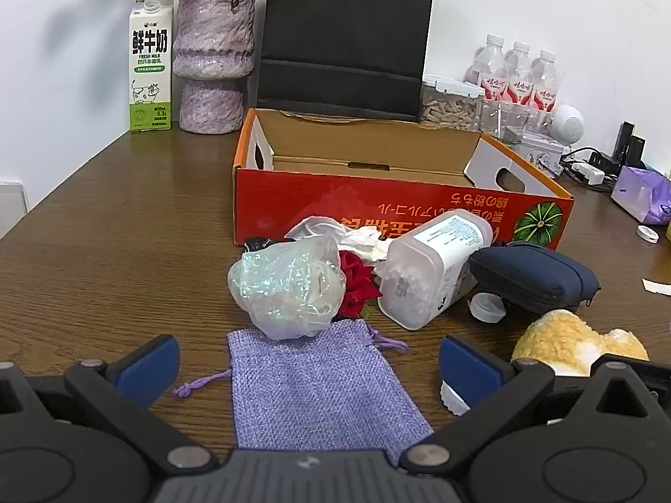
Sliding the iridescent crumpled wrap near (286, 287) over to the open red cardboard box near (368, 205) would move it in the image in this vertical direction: up.
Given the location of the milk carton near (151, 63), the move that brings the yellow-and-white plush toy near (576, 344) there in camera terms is 41.1 cm left, 34.7 cm up and 40.9 cm forward.
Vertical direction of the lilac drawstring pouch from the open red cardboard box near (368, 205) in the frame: down
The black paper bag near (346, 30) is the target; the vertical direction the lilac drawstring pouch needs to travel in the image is up.
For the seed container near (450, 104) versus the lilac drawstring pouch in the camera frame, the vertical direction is up.
